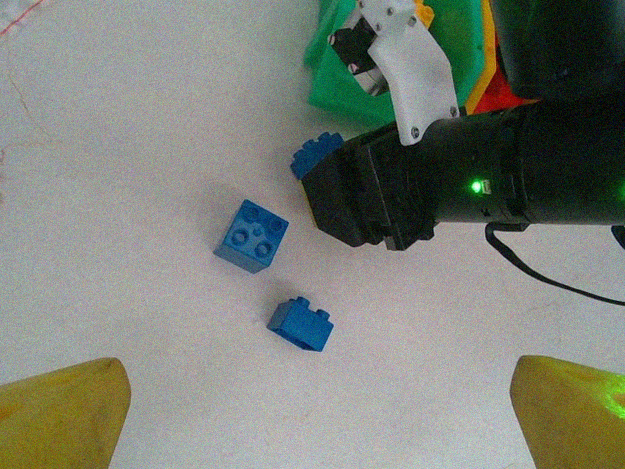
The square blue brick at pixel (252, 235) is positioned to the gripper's left.
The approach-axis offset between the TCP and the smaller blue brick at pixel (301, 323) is 12 centimeters.
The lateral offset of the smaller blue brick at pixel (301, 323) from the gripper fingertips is 1 centimeter to the left.
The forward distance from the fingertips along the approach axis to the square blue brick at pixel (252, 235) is 14 centimeters.
